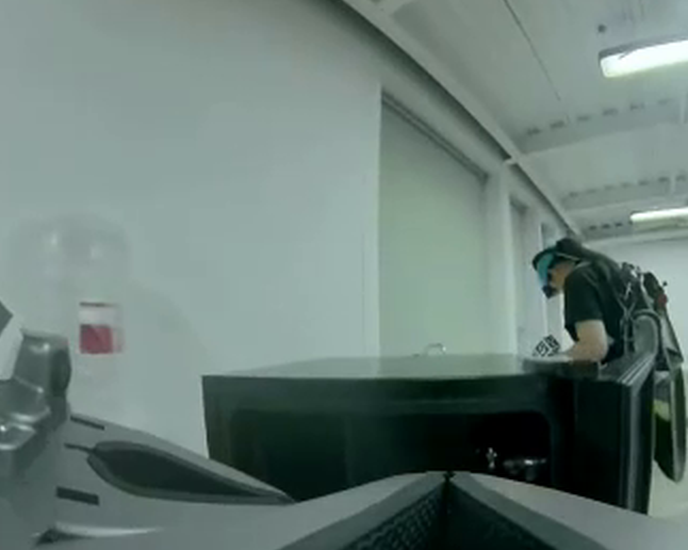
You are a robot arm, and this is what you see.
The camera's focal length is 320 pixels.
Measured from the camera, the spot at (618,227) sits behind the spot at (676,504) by two hundred fifty-two centimetres.
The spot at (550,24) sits one hundred thirty-eight centimetres from the camera.
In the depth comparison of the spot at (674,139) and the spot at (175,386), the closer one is the spot at (175,386).
